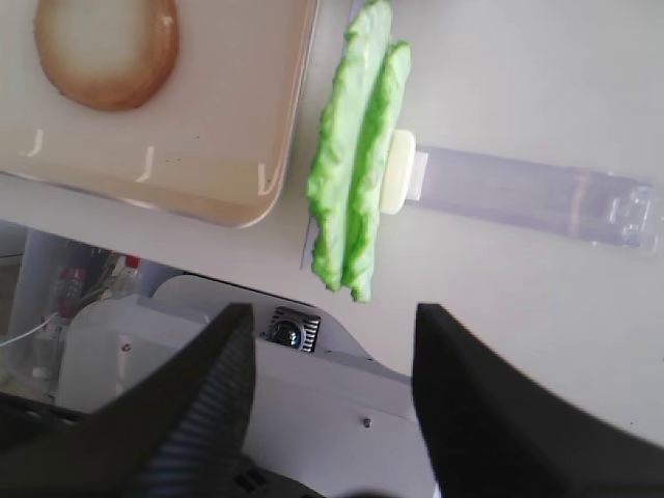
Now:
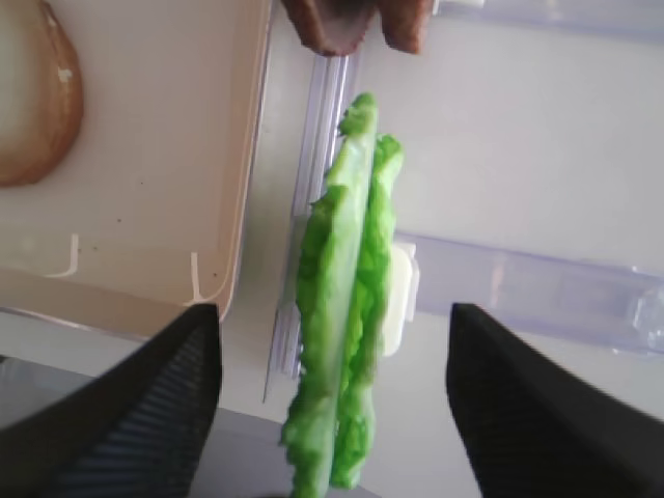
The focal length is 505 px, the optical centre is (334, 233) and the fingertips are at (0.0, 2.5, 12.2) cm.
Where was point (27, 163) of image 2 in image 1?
[134, 87]
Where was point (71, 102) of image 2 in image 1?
[170, 40]
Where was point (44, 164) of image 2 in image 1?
[146, 88]
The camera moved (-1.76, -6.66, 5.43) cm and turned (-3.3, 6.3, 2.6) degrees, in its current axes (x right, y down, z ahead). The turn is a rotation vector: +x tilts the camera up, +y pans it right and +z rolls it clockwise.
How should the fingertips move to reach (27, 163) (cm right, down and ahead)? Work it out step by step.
Match in image 1: (134, 87)
Lens distortion: small
With the camera's turn undone = (134, 87) rotated by (3.3, -6.3, -2.6) degrees = (54, 57)
Disparity in y = 57 - 163 = -106 px
Pixels from centre = 57 - 233 = -176 px
Depth = (focal length * move down - pixels from centre * move ahead) / disparity = (505 * (-6.66) - (-176) * 5.43) / (-106) = (-3363.3 - (-955.68)) / (-106) = -2407.62 / (-106) = 22.7 cm
Right of the camera = (x - centre x) * depth / focal length = (27 - 334) * 22.7 / 505 = -13.8 cm
Down from the camera = (y - centre y) * depth / focal length = (163 - 233) * 22.7 / 505 = -3.1 cm
From the fingertips = (right, down, depth) - fingertips = (-13.8, -3.1, 22.7) - (0.0, 2.5, 12.2) = (-13.8, -5.6, 10.5) cm
Between the fingers? no
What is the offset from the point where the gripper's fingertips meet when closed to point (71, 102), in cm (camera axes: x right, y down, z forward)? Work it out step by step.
Match in image 1: (170, 40)
Lens distortion: small
With the camera's turn undone = (170, 40) rotated by (3.3, -6.3, -2.6) degrees = (91, 6)
Disparity in y = 6 - 102 = -96 px
Pixels from centre = 6 - 233 = -227 px
Depth = (focal length * move down - pixels from centre * move ahead) / disparity = (505 * (-6.66) - (-227) * 5.43) / (-96) = (-3363.3 - (-1232.61)) / (-96) = -2130.69 / (-96) = 22.2 cm
Right of the camera = (x - centre x) * depth / focal length = (71 - 334) * 22.2 / 505 = -11.6 cm
Down from the camera = (y - centre y) * depth / focal length = (102 - 233) * 22.2 / 505 = -5.8 cm
From the fingertips = (right, down, depth) - fingertips = (-11.6, -5.8, 22.2) - (0.0, 2.5, 12.2) = (-11.6, -8.3, 10.0) cm
Between the fingers? no
